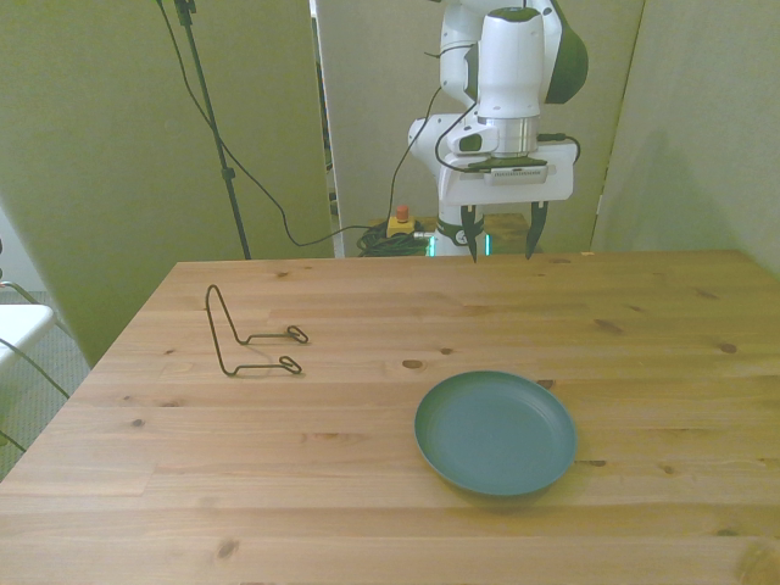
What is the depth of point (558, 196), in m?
0.71
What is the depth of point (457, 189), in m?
0.70
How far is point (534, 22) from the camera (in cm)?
59.2
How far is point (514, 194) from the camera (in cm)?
70.5
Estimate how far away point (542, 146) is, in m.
0.69
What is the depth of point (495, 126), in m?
0.64
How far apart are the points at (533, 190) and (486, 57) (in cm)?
19.5
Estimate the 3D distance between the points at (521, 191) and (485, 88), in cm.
15.6
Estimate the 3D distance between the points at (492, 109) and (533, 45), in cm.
8.6
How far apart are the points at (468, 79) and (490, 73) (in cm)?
6.7
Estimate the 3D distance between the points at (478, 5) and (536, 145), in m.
0.32
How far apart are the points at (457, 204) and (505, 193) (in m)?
0.07
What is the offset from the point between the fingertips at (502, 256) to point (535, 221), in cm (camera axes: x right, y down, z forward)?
4.1, -5.1, -3.9
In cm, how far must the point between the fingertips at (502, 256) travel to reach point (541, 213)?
9.0
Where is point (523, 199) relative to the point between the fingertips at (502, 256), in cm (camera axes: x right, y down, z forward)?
1.6, -8.0, -6.2
